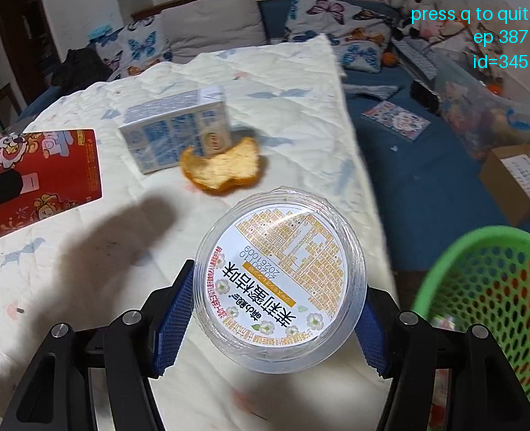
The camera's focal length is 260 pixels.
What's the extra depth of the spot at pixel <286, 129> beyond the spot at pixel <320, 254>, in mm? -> 195 millimetres
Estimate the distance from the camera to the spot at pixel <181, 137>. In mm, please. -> 242 millimetres
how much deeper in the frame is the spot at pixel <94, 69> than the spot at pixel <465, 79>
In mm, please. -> 772 millimetres
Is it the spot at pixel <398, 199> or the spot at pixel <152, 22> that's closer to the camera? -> The spot at pixel <398, 199>
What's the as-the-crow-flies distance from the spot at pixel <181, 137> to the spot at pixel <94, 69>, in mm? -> 1800 millimetres
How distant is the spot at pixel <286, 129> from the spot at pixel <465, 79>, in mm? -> 729 millimetres
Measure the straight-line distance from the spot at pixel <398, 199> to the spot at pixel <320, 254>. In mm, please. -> 590 millimetres
